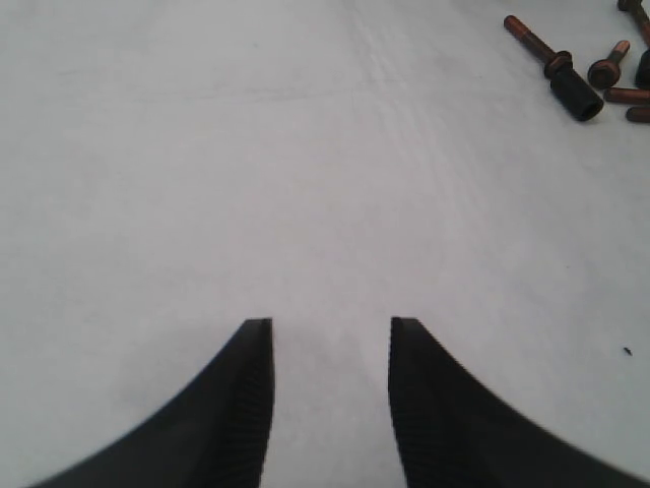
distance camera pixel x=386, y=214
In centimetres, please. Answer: 25.3 centimetres
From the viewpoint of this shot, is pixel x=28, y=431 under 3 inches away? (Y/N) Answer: N
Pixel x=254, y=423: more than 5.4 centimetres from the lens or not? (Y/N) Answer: Y
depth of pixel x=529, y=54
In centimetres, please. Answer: 36.2 centimetres
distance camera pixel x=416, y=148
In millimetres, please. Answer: 285 millimetres
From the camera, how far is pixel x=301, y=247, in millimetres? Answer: 233 millimetres
